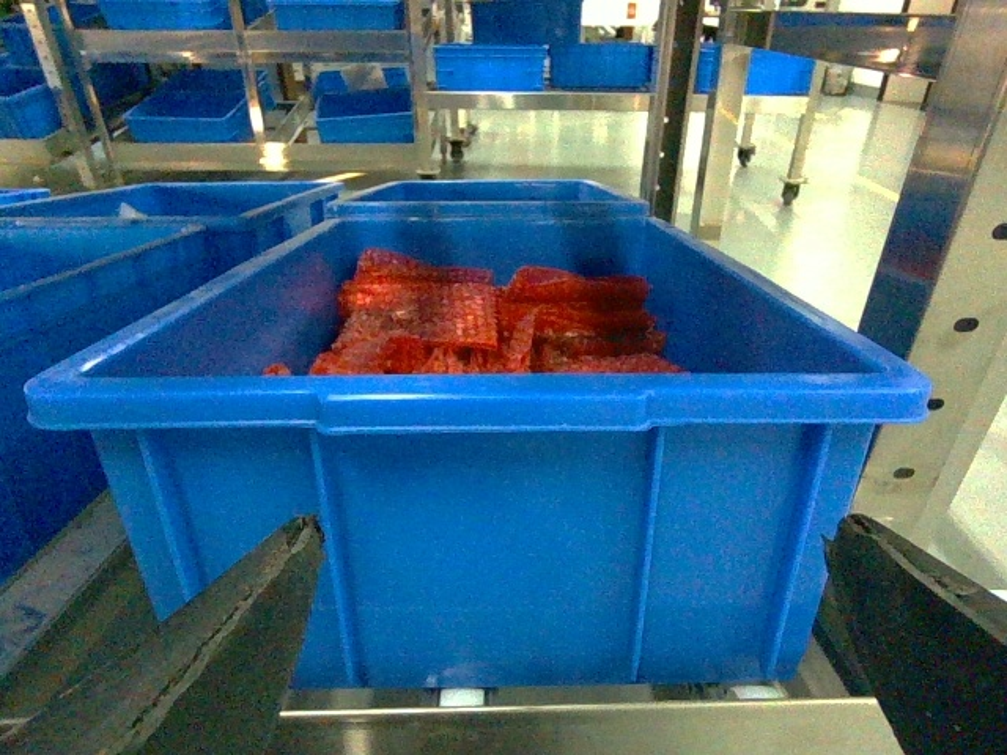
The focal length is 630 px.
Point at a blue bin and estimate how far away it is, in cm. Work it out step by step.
Position in the image: (474, 409)
Opposite edges: (95, 439), (874, 429)
Span in the image = sqrt((874 - 95)**2 + (439 - 429)**2) = 779 px
Real span ~ 30.9 cm
Distance from the camera = focal length * real span / span in the image = 630 * 30.9 / 779 = 25.0 cm
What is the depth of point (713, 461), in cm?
25.4
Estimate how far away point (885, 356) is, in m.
0.274
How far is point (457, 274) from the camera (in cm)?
64.8
